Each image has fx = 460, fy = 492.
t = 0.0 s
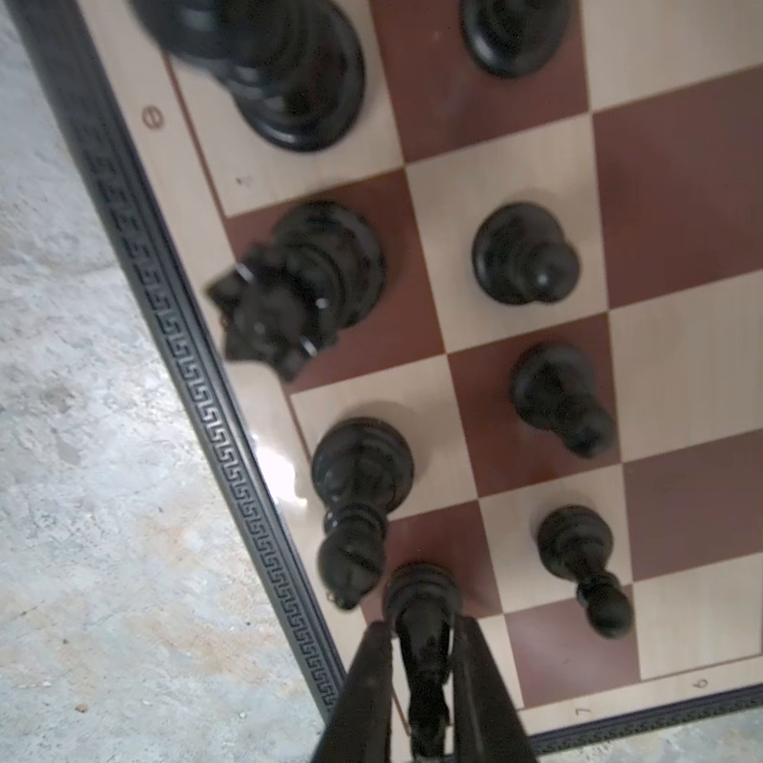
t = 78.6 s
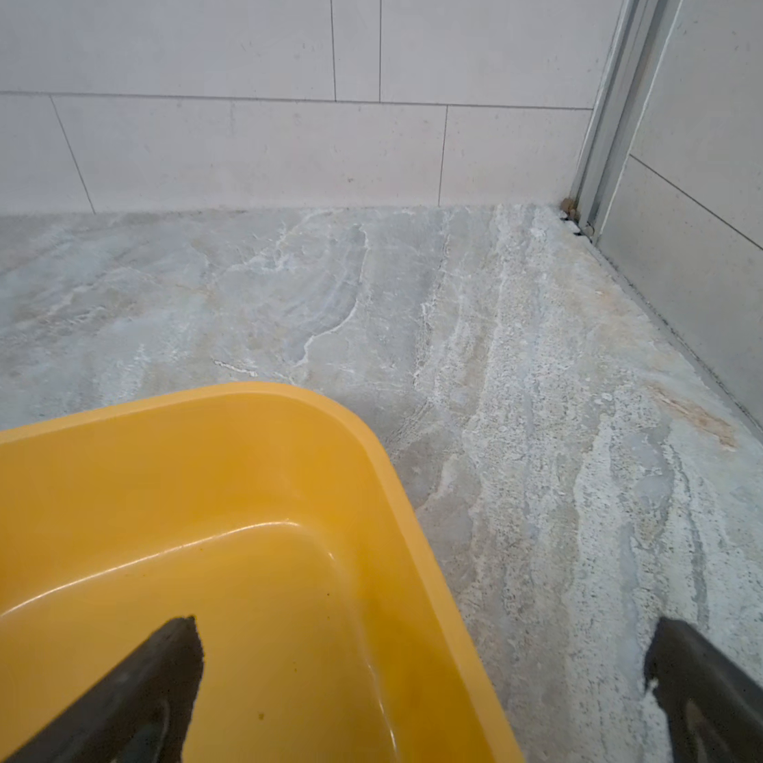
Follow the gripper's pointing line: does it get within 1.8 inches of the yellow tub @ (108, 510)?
No

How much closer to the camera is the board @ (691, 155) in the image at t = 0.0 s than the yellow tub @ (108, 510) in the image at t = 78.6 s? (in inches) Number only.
3.4

